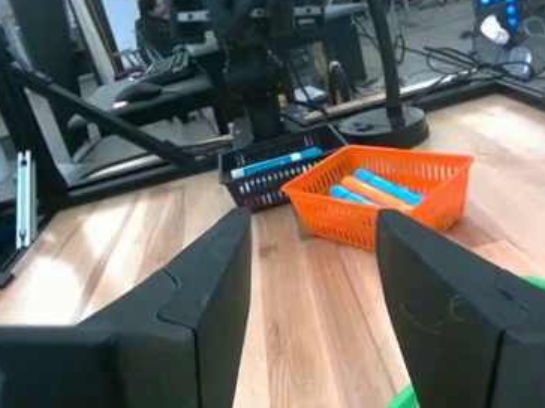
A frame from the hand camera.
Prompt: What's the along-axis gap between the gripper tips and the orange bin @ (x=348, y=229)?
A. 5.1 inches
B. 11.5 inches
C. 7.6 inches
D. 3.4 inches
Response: B

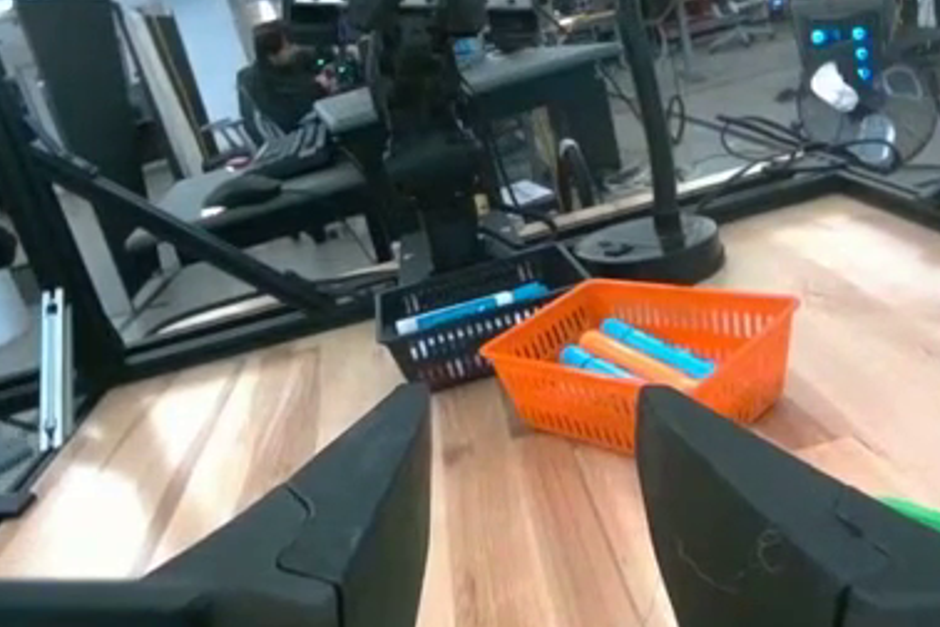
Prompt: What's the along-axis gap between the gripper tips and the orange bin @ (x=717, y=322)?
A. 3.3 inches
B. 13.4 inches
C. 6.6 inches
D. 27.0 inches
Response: B

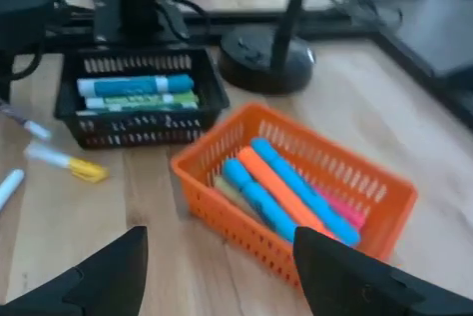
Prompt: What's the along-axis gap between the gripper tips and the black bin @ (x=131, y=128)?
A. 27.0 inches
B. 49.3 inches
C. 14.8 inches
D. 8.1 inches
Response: D

